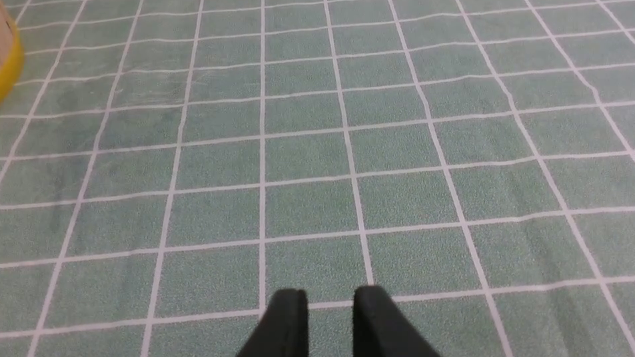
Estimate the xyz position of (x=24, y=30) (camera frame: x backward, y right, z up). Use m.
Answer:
(-0.464, -0.227, 0.114)

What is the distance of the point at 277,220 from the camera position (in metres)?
0.301

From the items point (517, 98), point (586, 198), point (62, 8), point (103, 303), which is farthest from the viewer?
point (62, 8)

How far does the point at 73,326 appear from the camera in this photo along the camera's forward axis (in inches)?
10.29

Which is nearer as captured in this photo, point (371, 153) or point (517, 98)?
point (371, 153)

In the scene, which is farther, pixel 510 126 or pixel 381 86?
pixel 381 86

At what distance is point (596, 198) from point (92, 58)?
0.336 m

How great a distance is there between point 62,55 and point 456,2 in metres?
0.291

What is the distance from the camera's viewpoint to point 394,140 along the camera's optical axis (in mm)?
341

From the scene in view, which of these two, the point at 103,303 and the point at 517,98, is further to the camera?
the point at 517,98

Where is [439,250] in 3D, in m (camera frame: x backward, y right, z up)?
(-0.280, 0.056, -0.033)

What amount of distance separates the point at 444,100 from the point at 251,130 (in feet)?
0.383

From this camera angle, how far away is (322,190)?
1.032 feet

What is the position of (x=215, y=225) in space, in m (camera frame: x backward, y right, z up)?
(-0.300, -0.051, -0.023)

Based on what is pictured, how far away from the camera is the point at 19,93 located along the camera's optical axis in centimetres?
40.0

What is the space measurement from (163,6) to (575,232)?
35.2 cm

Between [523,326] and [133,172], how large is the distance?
21.4cm

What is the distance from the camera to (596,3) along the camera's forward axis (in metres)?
0.440

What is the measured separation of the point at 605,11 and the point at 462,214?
0.761 feet

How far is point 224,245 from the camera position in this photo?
29.1cm

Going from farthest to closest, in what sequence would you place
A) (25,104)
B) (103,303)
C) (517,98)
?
(25,104)
(517,98)
(103,303)

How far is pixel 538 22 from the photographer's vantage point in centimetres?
42.6

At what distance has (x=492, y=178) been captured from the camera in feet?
1.030
